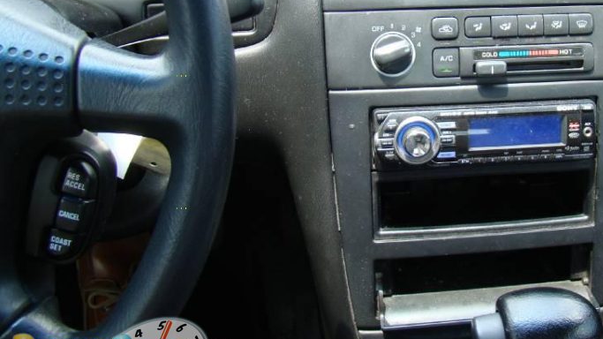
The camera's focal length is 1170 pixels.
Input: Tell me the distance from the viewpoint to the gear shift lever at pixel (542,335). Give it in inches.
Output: 36.1 inches
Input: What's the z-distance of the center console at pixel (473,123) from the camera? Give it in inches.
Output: 36.6 inches
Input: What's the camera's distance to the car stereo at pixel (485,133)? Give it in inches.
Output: 36.7 inches
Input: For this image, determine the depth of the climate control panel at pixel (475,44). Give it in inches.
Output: 36.5 inches
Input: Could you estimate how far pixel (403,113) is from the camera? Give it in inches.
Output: 36.4 inches
